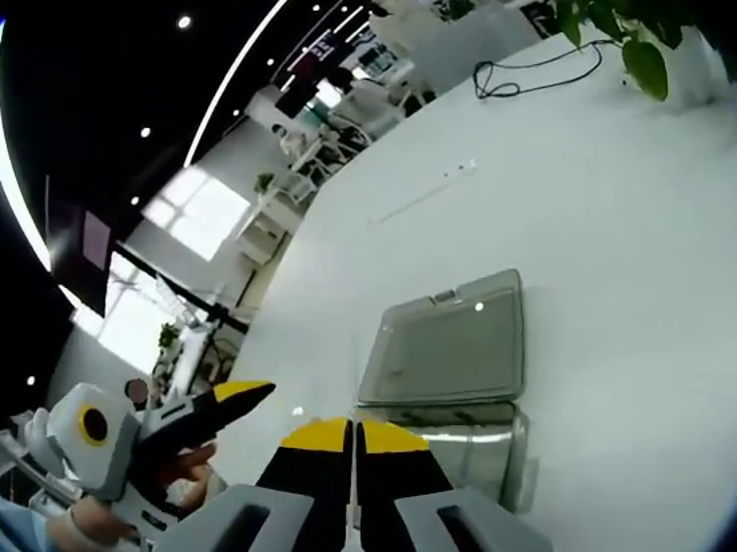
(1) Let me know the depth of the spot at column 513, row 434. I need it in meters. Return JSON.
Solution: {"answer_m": 0.170}
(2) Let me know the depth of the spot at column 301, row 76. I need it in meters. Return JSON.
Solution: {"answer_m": 2.102}
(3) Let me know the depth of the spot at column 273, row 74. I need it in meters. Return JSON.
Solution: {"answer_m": 4.421}
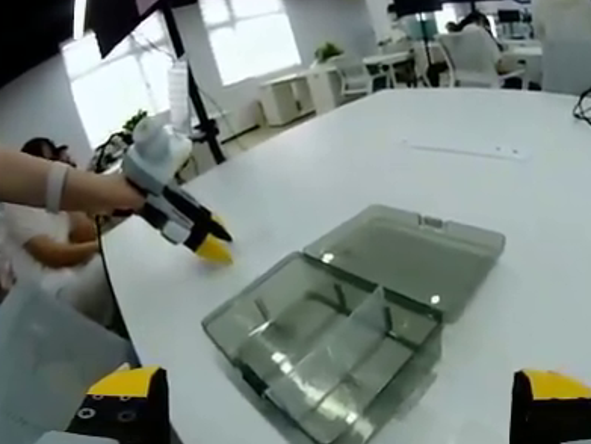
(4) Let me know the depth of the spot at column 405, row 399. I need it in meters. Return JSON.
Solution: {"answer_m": 0.185}
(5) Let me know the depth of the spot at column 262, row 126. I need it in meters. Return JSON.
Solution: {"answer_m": 5.083}
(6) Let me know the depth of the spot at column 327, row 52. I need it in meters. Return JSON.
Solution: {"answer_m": 3.714}
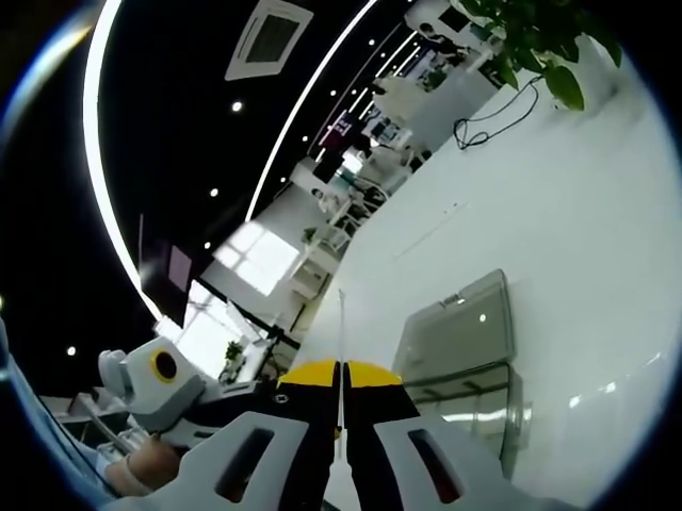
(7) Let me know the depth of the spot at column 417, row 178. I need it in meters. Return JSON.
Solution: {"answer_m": 0.903}
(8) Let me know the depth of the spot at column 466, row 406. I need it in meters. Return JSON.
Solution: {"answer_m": 0.169}
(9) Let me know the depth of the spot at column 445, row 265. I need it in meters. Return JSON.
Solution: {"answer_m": 0.367}
